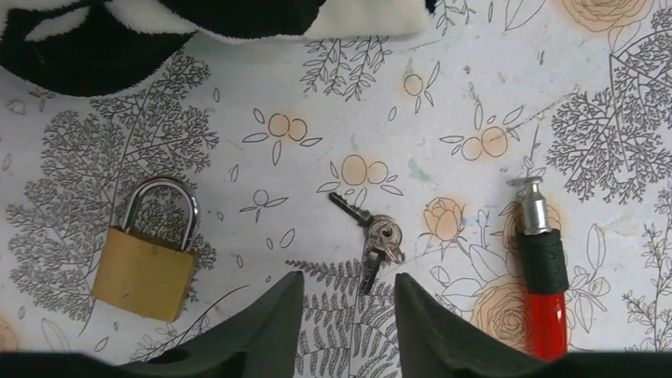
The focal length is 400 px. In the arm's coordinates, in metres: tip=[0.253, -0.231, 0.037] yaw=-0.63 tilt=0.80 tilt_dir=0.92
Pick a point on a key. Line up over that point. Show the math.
Key: at (374, 237)
Where the gripper would land: (349, 266)
Error right in the picture ≈ 0.011 m
Error up in the picture ≈ 0.012 m
Picture right, in the arm's axes = (cos(yaw), sin(yaw)) = (cos(-0.63), sin(-0.63)) = (0.808, -0.589)
Picture up, in the arm's axes = (-sin(yaw), cos(yaw)) = (0.589, 0.808)
Move = error right * picture right + error up * picture up = 0.011 * (0.808, -0.589) + 0.012 * (0.589, 0.808) = (0.016, 0.003) m
Goal = tip + move = (0.253, -0.231) + (0.016, 0.003) = (0.269, -0.228) m
Length of the move = sqrt(0.016^2 + 0.003^2) = 0.016 m
Already lined up (within 0.02 m)? 0.016 < 0.02, so yes
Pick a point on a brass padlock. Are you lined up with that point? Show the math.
Brass padlock: at (145, 259)
Where the gripper would land: (349, 266)
Error right in the picture ≈ -0.084 m
Error up in the picture ≈ 0.005 m
Picture right, in the arm's axes = (cos(yaw), sin(yaw)) = (cos(-0.63), sin(-0.63)) = (0.808, -0.589)
Picture up, in the arm's axes = (-sin(yaw), cos(yaw)) = (0.589, 0.808)
Move = error right * picture right + error up * picture up = -0.084 * (0.808, -0.589) + 0.005 * (0.589, 0.808) = (-0.065, 0.054) m
Goal = tip + move = (0.253, -0.231) + (-0.065, 0.054) = (0.188, -0.177) m
Length of the move = sqrt((-0.065)^2 + 0.054^2) = 0.085 m
Lined up (within 0.02 m)? 0.085 >= 0.02, so no
